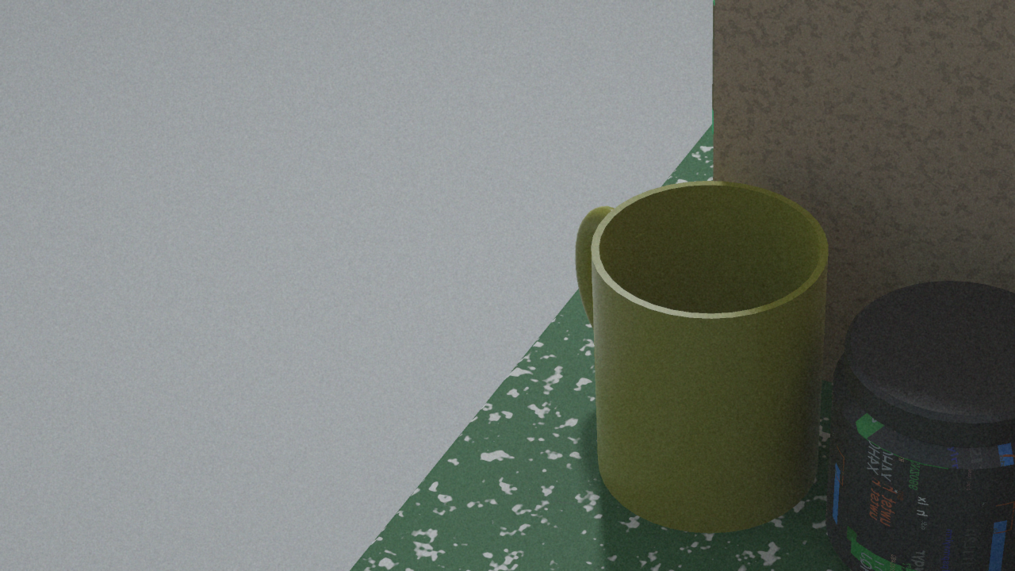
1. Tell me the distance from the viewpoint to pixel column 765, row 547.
About 0.83 m
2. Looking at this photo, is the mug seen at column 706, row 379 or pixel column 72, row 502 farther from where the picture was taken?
Pixel column 72, row 502
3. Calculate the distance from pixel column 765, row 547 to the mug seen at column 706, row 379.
About 0.08 m
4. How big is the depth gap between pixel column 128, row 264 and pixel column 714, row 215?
About 1.41 m
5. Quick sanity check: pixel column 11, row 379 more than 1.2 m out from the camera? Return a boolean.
True
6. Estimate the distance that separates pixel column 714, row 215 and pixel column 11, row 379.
About 1.39 m
